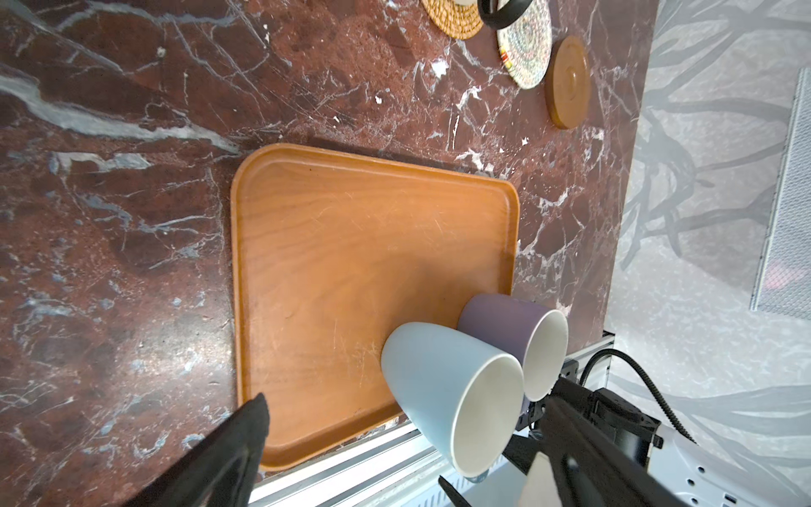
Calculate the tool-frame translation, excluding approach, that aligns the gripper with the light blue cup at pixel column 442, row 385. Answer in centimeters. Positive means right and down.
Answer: 2.9, 8.2
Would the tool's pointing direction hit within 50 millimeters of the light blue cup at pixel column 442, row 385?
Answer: no
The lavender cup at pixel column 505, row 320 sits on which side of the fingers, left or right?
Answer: right
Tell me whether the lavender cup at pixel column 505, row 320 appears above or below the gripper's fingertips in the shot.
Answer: above
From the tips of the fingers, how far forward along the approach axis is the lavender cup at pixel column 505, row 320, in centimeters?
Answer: 16.4
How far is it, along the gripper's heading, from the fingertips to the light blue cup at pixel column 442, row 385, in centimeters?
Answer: 8.0
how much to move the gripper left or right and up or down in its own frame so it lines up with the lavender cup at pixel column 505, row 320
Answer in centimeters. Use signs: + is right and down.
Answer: 10.4, 9.7
